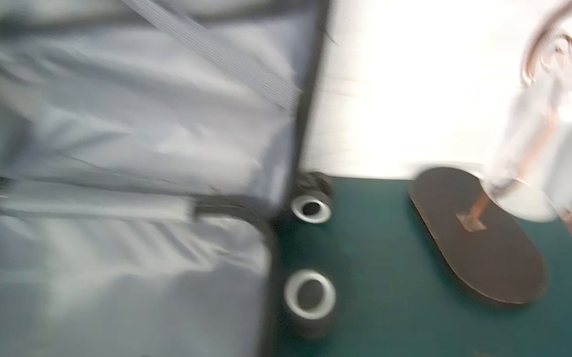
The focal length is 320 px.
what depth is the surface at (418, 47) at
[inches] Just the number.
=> 15.9
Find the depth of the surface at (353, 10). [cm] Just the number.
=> 38.5
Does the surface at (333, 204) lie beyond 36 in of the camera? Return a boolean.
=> false
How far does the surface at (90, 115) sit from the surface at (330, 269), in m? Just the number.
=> 0.327
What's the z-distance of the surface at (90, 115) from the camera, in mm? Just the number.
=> 374
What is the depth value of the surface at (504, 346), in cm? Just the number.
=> 32.0
